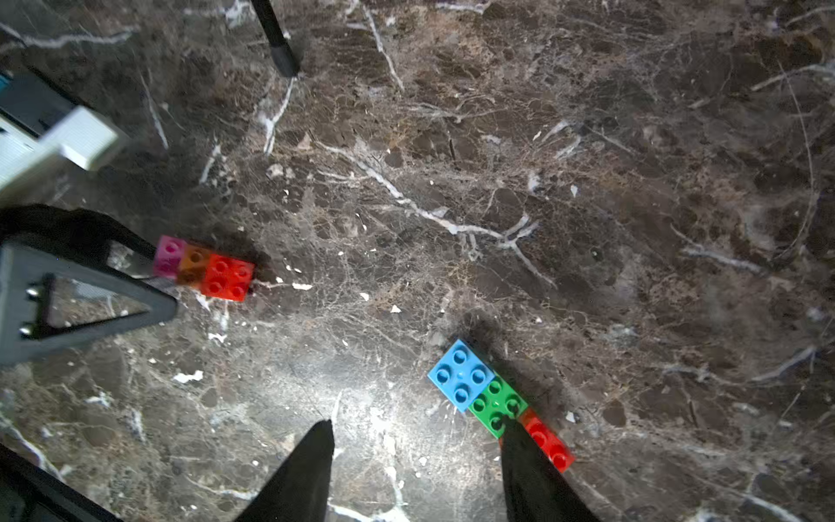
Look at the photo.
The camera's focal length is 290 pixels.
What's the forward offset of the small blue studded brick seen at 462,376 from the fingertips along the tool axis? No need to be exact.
That'd be 8 cm.
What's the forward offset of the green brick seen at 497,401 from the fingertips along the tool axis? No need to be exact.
That'd be 8 cm.
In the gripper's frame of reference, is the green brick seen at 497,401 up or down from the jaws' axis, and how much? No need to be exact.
The TCP, moving up or down in the end effector's frame to center on the green brick seen at 497,401, needs to go 8 cm down.
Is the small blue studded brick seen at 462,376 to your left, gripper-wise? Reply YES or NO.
NO.
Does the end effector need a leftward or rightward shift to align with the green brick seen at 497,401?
Easy: right.
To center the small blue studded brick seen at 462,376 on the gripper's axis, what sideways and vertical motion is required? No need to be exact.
You'd move 3 cm to the right and 6 cm down.
